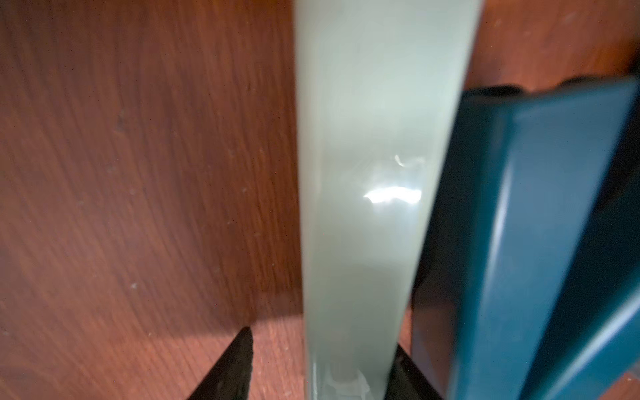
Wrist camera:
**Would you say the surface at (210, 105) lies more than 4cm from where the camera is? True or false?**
True

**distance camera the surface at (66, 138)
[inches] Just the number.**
2.6

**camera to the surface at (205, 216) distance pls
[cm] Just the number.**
7.9

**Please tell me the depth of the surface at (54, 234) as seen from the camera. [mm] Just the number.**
77

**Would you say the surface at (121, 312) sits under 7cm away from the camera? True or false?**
False

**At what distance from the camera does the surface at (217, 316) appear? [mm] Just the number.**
97

